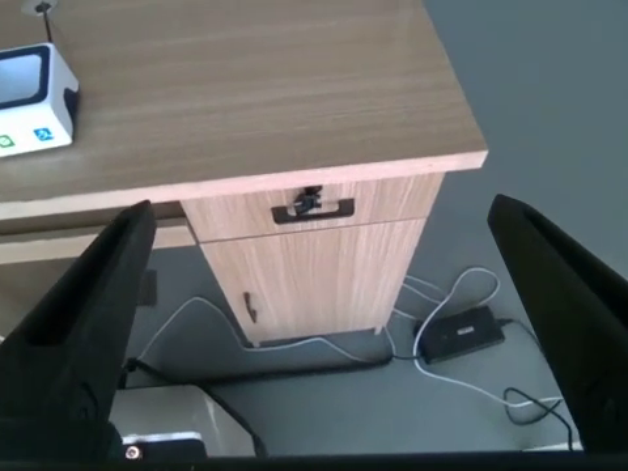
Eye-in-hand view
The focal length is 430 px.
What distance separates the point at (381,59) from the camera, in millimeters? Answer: The camera is 560 millimeters from the point at (381,59).
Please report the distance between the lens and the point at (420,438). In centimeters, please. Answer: Its depth is about 98.6 centimeters.
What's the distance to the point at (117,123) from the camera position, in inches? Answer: Depth: 20.0 inches.
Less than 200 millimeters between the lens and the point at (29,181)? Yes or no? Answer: no
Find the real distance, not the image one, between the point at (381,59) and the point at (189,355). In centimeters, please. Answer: Straight line: 84.4 centimeters.
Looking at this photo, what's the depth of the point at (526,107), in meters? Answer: 1.538 meters.
